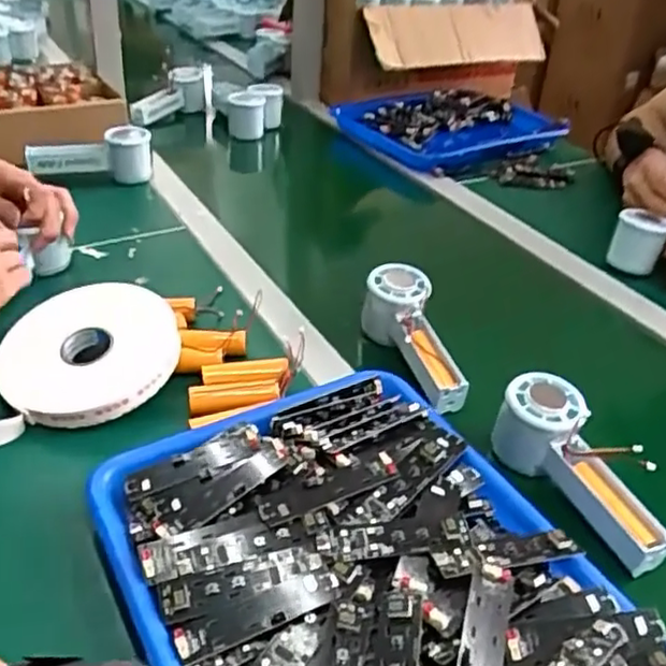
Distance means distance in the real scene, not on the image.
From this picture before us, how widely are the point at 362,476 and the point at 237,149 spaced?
2.638 ft

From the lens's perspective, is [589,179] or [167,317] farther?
[589,179]

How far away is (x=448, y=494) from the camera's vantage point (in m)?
0.452

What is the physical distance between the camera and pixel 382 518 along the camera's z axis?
431mm

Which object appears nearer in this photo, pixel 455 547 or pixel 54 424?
pixel 455 547

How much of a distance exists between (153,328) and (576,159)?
82.2cm

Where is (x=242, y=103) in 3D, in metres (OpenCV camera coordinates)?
(-0.142, -0.358, 1.089)

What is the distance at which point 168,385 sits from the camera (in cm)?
58.8

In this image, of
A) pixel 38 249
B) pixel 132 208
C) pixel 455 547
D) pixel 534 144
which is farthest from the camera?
pixel 534 144

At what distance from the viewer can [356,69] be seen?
3.996 ft

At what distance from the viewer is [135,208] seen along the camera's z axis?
0.912 metres

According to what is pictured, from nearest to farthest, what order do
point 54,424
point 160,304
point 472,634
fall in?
point 472,634 < point 54,424 < point 160,304

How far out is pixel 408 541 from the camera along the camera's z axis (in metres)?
0.418

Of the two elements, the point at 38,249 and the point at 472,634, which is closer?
the point at 472,634

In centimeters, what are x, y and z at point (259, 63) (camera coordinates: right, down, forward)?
(-14.7, -53.8, 139.6)

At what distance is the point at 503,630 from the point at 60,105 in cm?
85.5

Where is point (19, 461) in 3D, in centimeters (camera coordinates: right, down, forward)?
(-23.2, 9.5, 51.8)

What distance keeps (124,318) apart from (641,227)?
55.5 centimetres

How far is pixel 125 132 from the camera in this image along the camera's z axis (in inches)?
35.33

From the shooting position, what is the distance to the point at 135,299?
596 mm

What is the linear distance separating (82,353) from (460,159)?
65.4 centimetres

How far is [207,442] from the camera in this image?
1.627ft

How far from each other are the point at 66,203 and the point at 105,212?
0.194 meters
